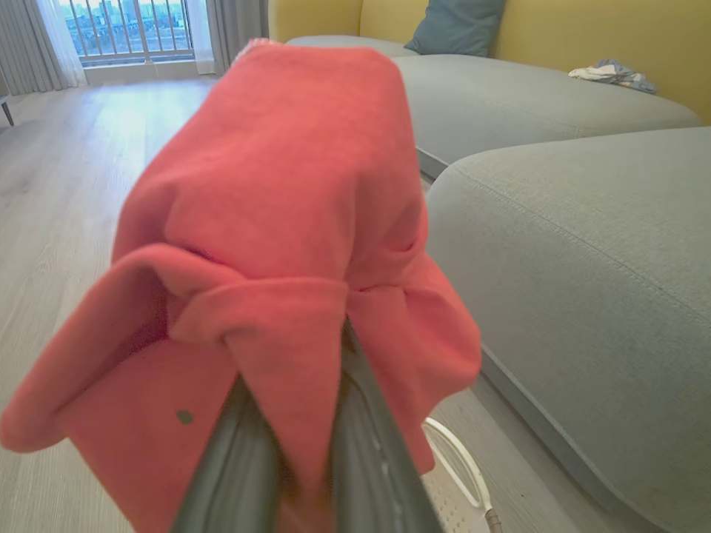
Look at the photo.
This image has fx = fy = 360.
> how far away is the blue pillow @ (455, 25) from the camera in this shot
(in centimeters) No need to be exact. Just the number.
161
> I want to know how far pixel (179, 92) is from the camera. (in centimeters) No need to be exact. Just the number.
251
> What depth would a depth sensor at the camera report for pixel (73, 240), in centimeters? No need to be exact. Just the number.
95
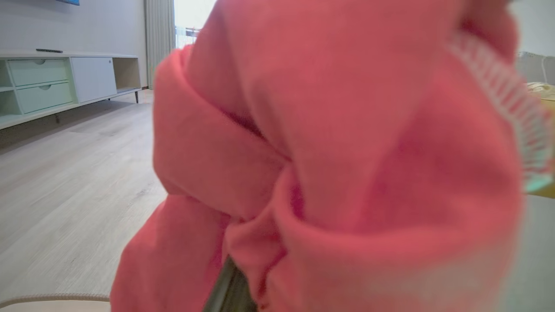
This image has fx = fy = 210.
> how far away is the low cabinet @ (52, 82) from the camera in this shot
(in centimeters) No need to be exact. Just the number.
129
> I want to know how far pixel (59, 81) is from the camera. (in centimeters) No need to be exact. Just the number.
134
> What depth would a depth sensor at the camera report for pixel (68, 243), in centimeters? No need to be exact. Just the number.
67
